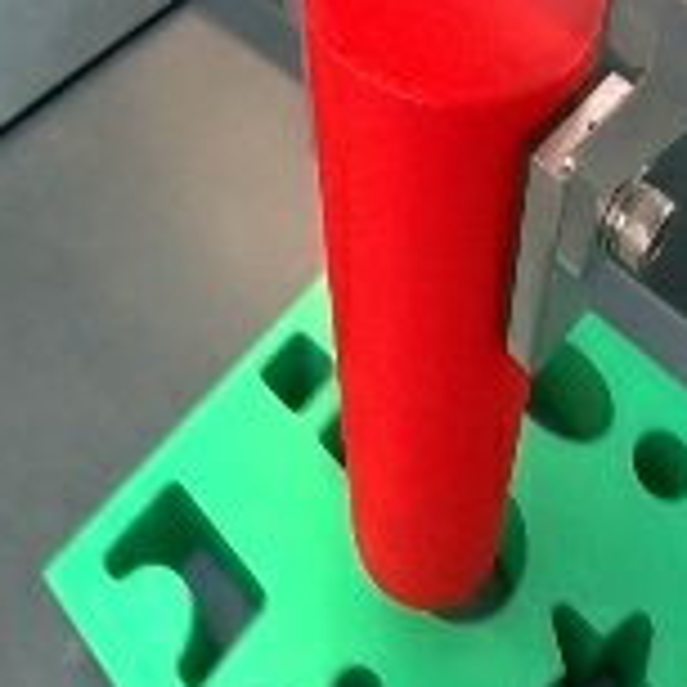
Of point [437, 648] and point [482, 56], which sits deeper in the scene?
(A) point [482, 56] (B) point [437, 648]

B

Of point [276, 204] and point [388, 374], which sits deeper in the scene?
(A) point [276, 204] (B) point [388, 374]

A

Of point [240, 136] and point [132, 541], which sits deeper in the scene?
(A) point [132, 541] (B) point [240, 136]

B

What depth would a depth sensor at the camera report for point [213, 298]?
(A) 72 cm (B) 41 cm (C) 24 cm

B

